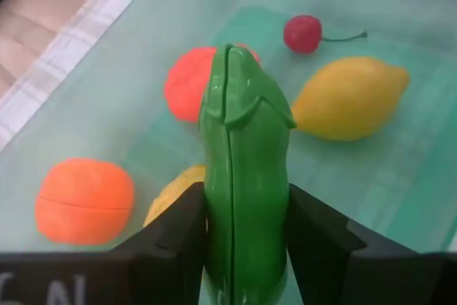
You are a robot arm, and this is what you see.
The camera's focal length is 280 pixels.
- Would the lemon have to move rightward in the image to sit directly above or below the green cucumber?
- no
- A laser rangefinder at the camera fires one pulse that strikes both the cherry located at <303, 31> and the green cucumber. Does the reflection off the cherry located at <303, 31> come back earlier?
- no
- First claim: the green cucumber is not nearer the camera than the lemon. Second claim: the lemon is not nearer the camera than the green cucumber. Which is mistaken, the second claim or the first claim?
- the first claim
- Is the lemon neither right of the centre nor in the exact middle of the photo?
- no
